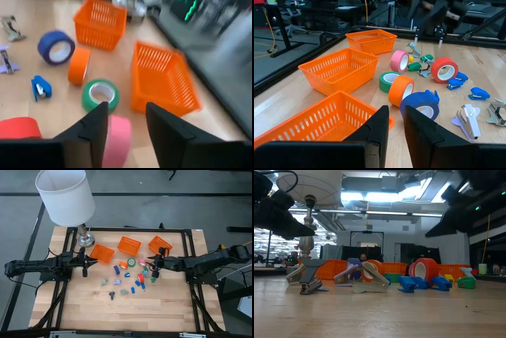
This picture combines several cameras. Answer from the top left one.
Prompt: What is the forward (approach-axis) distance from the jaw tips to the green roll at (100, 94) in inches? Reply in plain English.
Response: Something like 6.1 in.

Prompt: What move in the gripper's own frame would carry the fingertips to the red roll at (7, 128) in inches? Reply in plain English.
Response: The move is 4.4 in left, 1.4 in down and 0.9 in forward.

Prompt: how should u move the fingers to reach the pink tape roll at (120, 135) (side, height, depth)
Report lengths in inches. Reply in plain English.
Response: About 0.2 in left, 2.4 in down and 1.8 in forward.

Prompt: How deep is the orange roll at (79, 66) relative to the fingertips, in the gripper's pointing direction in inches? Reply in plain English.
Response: About 5.5 in.

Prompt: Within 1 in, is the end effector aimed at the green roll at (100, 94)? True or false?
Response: False.

